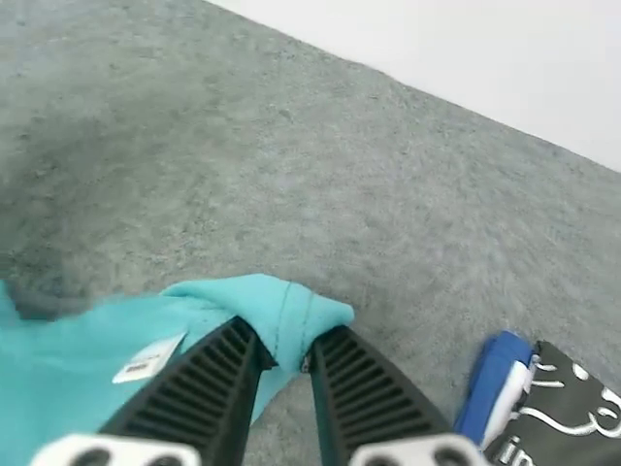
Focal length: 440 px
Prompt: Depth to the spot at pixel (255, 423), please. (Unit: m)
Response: 0.254 m

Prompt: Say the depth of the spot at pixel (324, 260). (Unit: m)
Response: 0.312 m

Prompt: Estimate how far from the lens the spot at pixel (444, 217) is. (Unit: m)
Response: 0.362 m

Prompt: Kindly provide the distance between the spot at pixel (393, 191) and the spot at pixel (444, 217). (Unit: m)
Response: 0.048 m

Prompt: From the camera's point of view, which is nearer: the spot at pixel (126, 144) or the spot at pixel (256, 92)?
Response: the spot at pixel (126, 144)

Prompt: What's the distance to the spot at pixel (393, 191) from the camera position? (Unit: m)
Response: 0.358 m

